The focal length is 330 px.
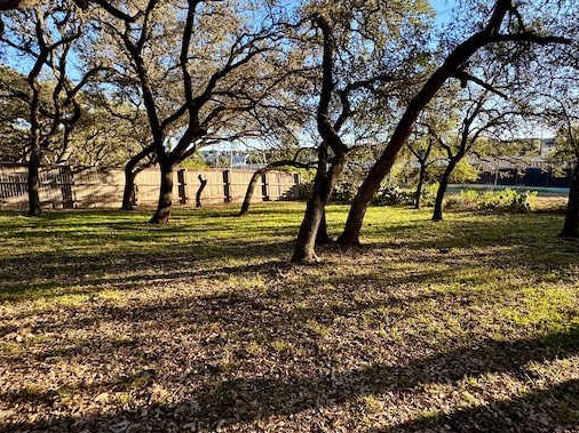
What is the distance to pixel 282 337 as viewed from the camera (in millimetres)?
3213

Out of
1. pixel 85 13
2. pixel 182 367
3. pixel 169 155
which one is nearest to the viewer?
pixel 182 367

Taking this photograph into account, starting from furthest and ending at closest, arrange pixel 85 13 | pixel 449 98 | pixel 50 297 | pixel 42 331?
pixel 449 98
pixel 85 13
pixel 50 297
pixel 42 331

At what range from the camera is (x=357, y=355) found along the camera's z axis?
288 centimetres

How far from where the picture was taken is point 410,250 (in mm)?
6734

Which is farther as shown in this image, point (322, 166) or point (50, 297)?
point (322, 166)

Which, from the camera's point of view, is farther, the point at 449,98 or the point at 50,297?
the point at 449,98

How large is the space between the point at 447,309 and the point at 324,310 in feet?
4.80

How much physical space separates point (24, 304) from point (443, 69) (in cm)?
679

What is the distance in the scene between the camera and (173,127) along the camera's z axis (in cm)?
1317

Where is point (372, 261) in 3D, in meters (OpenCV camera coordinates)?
(1.51, 0.80, 5.93)

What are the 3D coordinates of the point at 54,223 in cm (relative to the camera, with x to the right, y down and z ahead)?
(-665, 19, 957)

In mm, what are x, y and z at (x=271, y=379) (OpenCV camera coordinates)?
(-131, 1250, 2554)

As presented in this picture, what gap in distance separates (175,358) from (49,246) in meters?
5.44

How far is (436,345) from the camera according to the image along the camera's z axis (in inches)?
120

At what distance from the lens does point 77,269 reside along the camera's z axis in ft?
17.2

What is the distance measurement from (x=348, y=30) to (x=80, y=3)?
3846 millimetres

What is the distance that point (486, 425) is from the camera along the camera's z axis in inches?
82.2

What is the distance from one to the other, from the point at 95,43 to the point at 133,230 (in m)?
5.43

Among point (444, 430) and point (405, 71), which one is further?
point (405, 71)

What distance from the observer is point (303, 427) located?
2067 millimetres

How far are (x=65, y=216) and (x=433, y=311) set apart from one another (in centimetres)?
1193

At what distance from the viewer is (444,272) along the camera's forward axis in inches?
207
